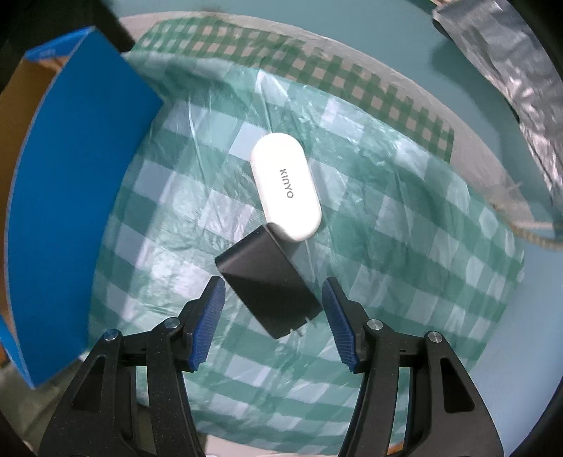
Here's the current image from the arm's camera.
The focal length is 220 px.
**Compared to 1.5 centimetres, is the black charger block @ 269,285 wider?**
Yes

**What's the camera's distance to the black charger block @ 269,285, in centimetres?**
12.1 centimetres

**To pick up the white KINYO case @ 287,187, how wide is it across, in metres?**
0.036 metres

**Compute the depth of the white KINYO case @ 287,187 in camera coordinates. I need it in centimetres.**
13.4 centimetres

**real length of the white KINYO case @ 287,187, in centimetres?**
7.4 centimetres

